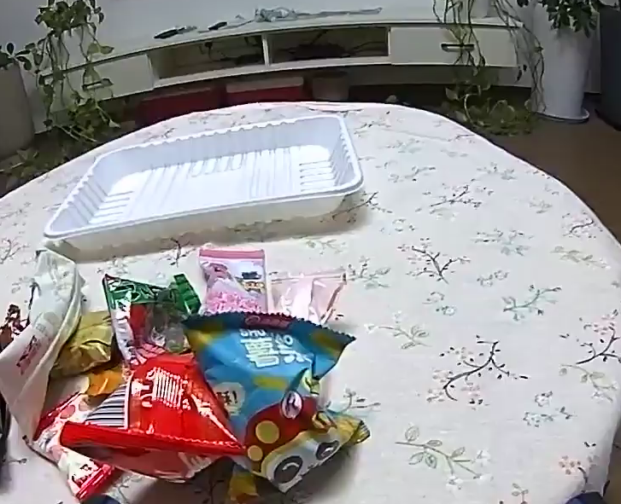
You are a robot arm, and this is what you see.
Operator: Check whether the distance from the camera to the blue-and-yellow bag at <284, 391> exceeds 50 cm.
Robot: No
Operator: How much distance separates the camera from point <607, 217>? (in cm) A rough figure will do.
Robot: ~143 cm
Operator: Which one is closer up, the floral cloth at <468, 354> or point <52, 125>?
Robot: The floral cloth at <468, 354>
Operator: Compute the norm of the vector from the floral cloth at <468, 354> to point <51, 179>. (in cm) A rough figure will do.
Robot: ~56 cm
